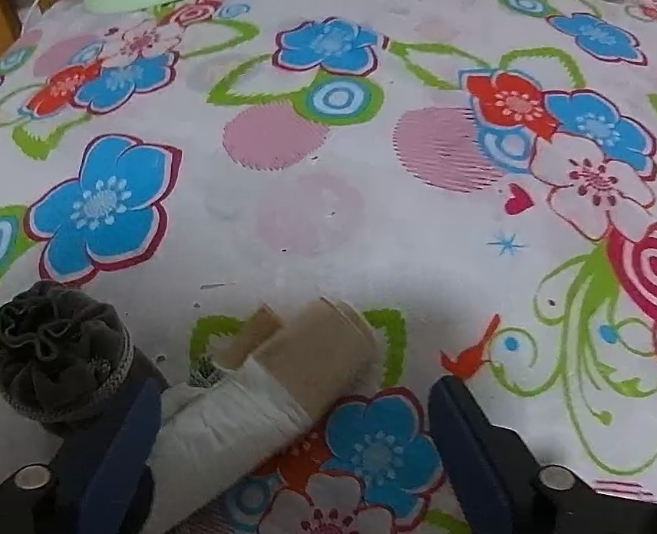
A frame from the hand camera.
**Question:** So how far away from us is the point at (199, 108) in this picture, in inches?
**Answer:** About 9.7 inches.

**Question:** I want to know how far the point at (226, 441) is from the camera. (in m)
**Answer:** Depth: 0.121 metres.

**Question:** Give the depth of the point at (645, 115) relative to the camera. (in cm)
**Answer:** Roughly 23.6 centimetres from the viewpoint.

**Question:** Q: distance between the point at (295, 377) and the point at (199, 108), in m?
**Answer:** It comes to 0.176 metres.

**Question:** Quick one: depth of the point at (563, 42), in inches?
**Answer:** Looks like 11.3 inches.

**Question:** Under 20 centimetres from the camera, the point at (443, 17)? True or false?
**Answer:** false

